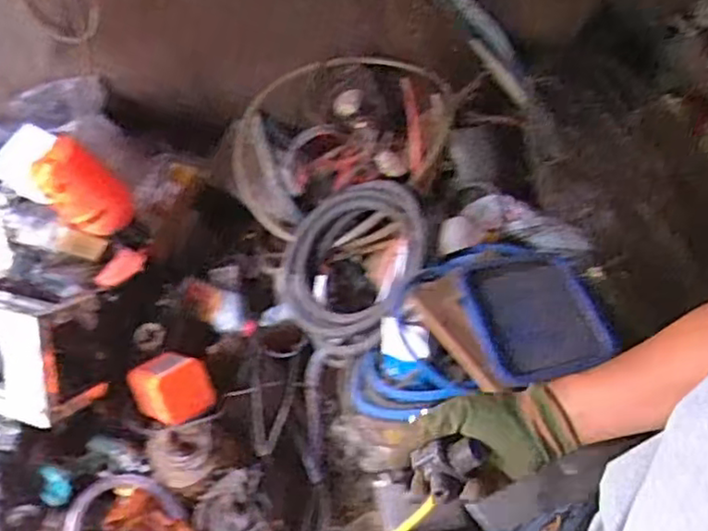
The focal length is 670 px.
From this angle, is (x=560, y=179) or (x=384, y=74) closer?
(x=560, y=179)

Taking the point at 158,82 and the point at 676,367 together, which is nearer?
the point at 676,367

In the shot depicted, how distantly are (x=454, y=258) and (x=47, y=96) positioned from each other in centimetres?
111.1

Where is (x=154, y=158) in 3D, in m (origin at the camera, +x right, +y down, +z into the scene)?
(-0.499, -0.267, 1.674)

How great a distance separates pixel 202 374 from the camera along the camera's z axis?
4.588 ft

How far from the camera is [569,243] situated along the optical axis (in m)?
1.30

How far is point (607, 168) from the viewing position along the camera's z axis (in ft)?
4.46

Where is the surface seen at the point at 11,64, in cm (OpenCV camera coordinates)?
(-85.2, -50.0, 166.1)

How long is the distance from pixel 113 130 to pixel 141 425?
0.71 metres

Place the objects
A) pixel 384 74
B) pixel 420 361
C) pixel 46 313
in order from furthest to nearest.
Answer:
1. pixel 384 74
2. pixel 46 313
3. pixel 420 361

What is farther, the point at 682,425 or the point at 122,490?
the point at 122,490

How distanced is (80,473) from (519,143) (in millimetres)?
1112

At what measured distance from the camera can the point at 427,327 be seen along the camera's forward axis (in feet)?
3.48

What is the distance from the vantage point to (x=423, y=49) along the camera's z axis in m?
1.74

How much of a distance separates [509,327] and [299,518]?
68.8 cm

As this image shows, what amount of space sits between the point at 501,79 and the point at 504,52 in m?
0.13

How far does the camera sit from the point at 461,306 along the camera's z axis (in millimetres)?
1076

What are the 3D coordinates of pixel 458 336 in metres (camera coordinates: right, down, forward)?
(0.162, 0.109, 1.035)

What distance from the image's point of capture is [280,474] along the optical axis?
1477 mm

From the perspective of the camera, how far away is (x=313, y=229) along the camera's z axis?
144.0cm

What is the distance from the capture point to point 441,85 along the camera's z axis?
1.66 metres

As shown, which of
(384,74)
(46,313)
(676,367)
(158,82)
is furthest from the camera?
(158,82)

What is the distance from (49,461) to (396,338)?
28.73 inches
